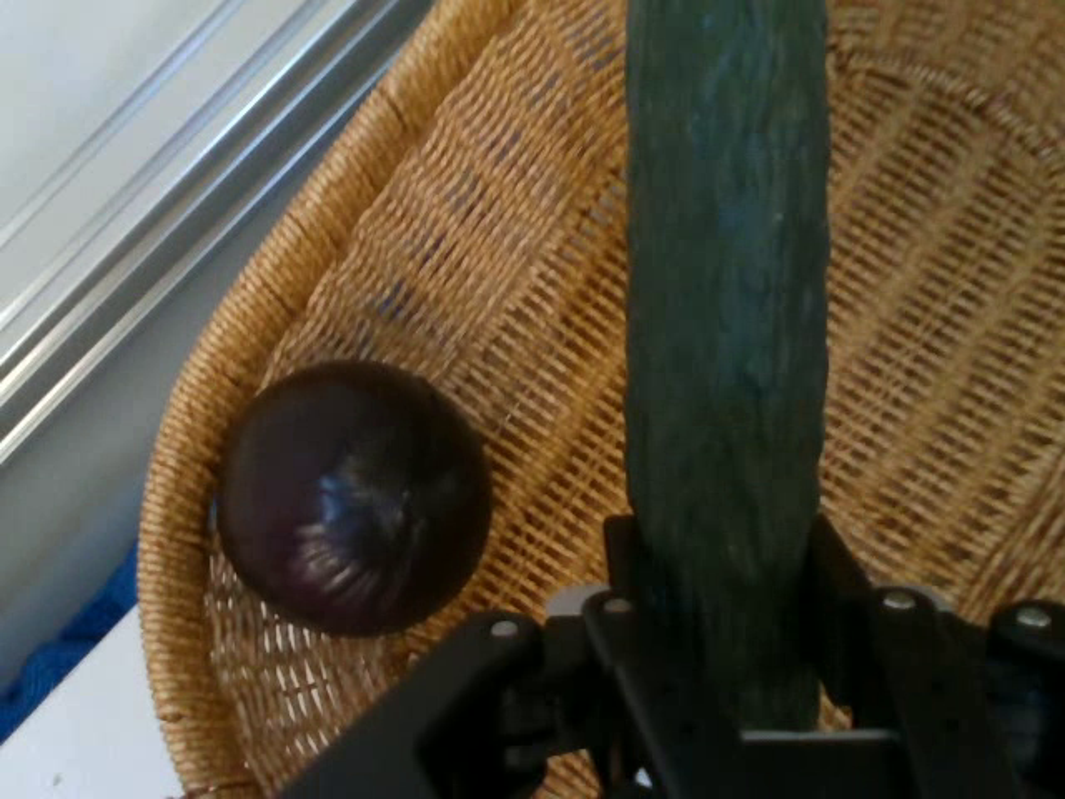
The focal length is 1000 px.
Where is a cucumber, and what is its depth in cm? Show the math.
Pixel: (728, 333)
Opposite edges: (628, 364), (826, 364)
Apparent span = 826 − 628 = 198 px
Actual span ≈ 3.0 cm
Distance from the camera = focal length × actual span ÷ apparent span = 1000 × 3.0 ÷ 198 = 15.2 cm
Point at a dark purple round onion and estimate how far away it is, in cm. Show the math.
Pixel: (353, 496)
Opposite edges: (224, 453), (484, 544)
Apparent span = √((484 − 224)² + (544 − 453)²) = 275 px
Actual span ≈ 7.7 cm
Distance from the camera = focal length × actual span ÷ apparent span = 1000 × 7.7 ÷ 275 = 28.0 cm
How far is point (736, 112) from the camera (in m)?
0.139
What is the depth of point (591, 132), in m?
0.341
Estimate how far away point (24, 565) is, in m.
0.494
